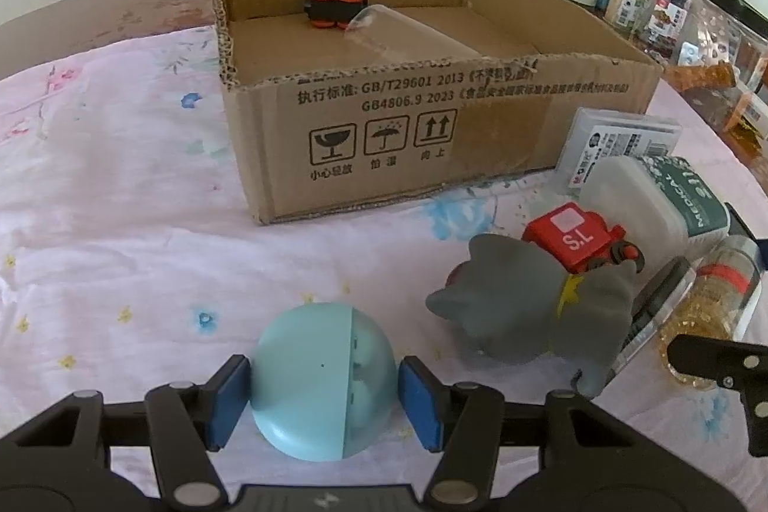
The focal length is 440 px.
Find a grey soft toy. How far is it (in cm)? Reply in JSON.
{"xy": [515, 300], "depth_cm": 14.0}
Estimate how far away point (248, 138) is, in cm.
16.3
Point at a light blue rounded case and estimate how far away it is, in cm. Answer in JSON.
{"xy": [322, 401], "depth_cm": 13.0}
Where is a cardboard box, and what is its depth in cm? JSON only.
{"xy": [309, 101], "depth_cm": 15.6}
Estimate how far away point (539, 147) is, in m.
0.212
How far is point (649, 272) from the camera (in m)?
0.168
